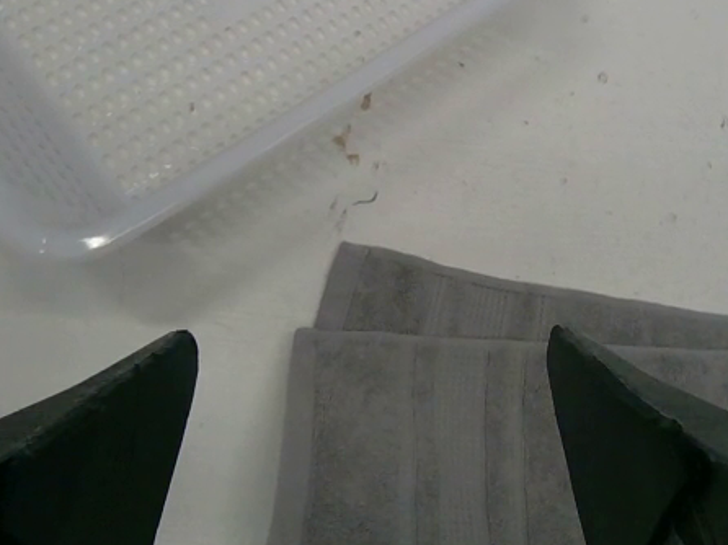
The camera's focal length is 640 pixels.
**Question:** How far from the camera would you say the spot at pixel (164, 53) is, in mm? Leave out the unit.
**Answer:** 392

**Question:** What depth does the camera see the spot at pixel (258, 332) at, in mm? Leave out the unit.
**Answer:** 364

**Question:** If I'm looking through this camera, how far away is the spot at pixel (634, 239), in mm? Leave out the unit.
**Answer:** 390

**Question:** Next, the distance between the spot at pixel (622, 256) and the spot at pixel (430, 475). Use mm. Leave out the unit.
**Answer:** 178

**Question:** Distance from the spot at pixel (614, 59) to the spot at pixel (702, 72), in mm? Leave out the unit.
**Answer:** 65

